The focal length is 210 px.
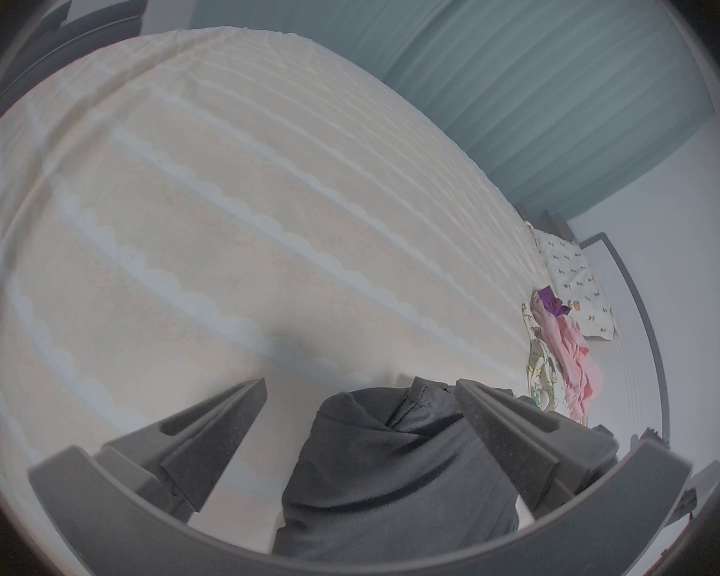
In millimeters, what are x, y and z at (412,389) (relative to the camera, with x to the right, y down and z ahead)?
(37, 73, 137)

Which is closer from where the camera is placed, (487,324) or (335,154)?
(335,154)

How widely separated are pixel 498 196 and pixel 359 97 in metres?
0.776

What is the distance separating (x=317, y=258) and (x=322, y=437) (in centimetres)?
12.4

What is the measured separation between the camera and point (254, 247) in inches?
5.32

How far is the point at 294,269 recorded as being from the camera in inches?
5.75

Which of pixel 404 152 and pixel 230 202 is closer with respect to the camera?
pixel 230 202

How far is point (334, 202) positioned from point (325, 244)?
55 mm

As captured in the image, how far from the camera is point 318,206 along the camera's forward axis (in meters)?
0.182

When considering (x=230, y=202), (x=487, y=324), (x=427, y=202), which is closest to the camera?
(x=230, y=202)

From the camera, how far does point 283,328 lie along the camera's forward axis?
0.126m

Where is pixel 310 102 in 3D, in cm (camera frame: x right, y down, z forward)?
(-8.1, -30.3, 26.0)

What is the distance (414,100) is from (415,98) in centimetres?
1.8

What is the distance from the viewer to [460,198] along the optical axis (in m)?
0.428

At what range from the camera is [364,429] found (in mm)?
105

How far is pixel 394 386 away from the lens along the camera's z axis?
0.500ft

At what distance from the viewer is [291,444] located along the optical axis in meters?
0.100

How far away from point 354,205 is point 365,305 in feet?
0.359

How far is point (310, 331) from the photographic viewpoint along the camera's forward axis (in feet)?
0.444

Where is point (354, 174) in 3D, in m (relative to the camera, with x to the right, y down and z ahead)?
(-0.007, -0.139, 0.233)

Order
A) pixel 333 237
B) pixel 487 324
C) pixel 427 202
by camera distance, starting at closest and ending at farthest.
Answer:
pixel 333 237 < pixel 487 324 < pixel 427 202

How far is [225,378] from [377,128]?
0.456 metres

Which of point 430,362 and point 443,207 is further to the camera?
point 443,207
